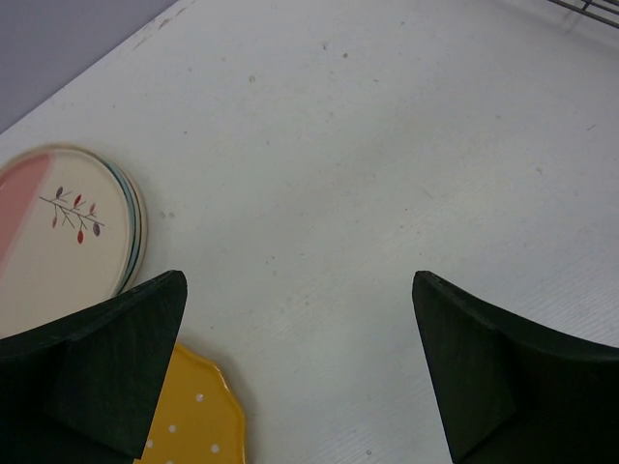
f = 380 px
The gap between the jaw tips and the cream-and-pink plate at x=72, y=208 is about 35.1 cm.
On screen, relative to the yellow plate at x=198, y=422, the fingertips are higher.
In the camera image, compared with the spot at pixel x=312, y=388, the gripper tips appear higher.
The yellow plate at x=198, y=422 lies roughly 28.4 cm from the fingertips.
